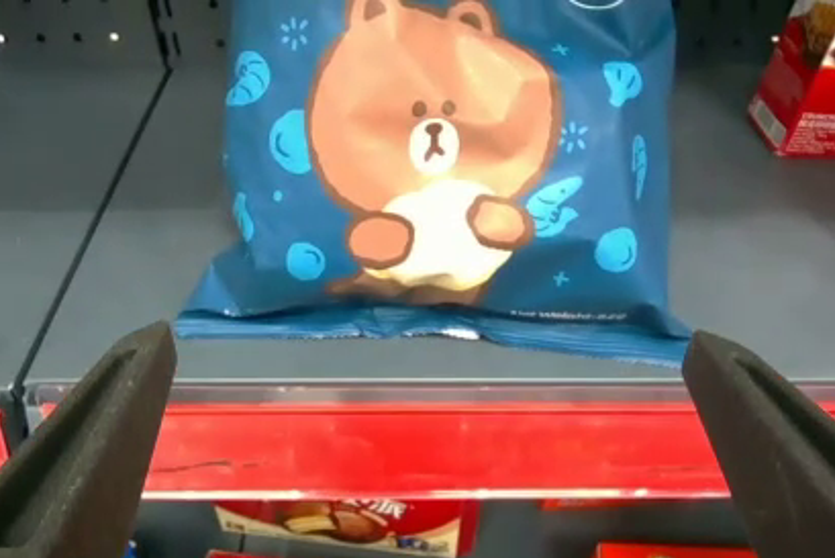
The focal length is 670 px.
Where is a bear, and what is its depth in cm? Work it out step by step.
Position in the image: (437, 99)
Edges: (313, 152), (554, 152)
Size in pixels = 554 − 313 = 241 px
Real size ≈ 7.2 cm
Depth = focal length × real size / size in pixels = 670 × 7.2 / 241 = 20.0 cm
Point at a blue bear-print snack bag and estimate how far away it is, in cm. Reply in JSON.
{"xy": [446, 152], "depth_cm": 19.7}
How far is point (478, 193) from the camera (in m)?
0.202
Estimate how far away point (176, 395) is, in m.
0.236
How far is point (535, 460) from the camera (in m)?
0.233
